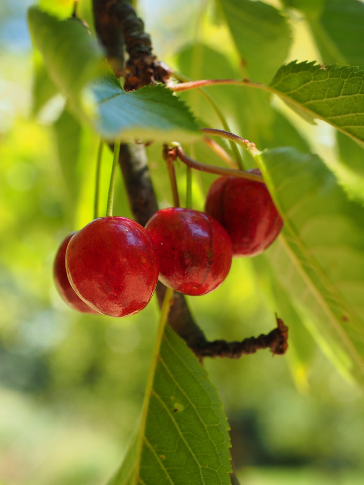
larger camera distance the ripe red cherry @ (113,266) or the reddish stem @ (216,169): The reddish stem
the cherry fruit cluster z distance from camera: 14.8 cm
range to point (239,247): 16.6 cm
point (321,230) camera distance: 15.6 cm
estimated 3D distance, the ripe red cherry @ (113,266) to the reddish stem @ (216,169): 4.4 cm
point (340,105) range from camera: 15.1 cm
